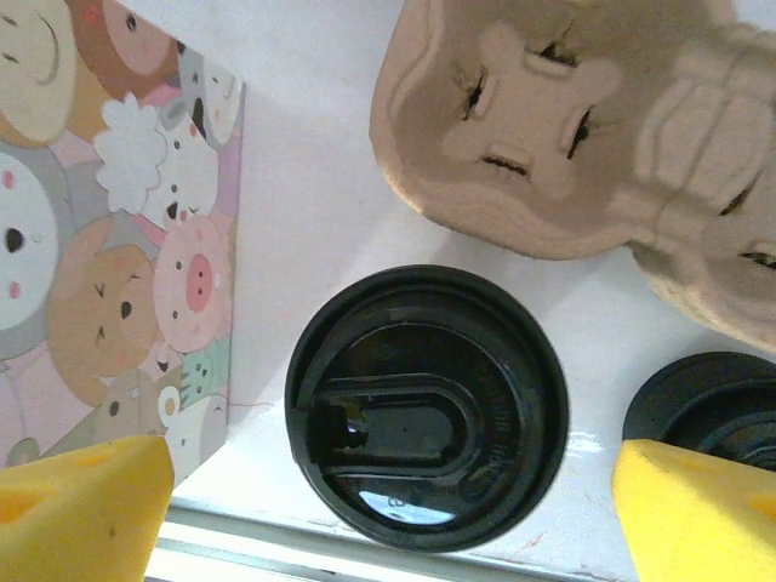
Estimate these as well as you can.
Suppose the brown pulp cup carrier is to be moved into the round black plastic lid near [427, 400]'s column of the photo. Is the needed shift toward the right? no
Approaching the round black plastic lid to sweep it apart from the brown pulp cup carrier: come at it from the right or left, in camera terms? right
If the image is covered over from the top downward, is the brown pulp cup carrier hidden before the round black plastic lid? yes
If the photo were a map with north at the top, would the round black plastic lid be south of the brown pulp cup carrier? yes
